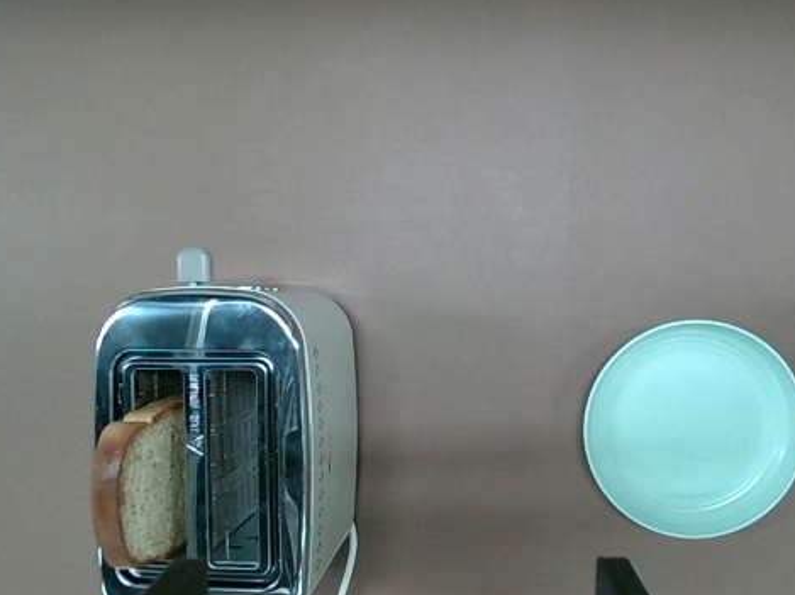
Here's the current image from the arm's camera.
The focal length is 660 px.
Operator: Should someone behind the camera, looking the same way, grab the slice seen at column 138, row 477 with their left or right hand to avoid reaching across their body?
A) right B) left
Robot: B
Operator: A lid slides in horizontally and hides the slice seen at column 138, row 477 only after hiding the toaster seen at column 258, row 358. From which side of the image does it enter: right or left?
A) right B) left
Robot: A
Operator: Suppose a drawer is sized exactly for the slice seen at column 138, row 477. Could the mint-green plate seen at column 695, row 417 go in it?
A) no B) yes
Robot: A
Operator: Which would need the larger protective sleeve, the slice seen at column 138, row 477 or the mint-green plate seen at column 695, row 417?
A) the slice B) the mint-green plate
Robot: B
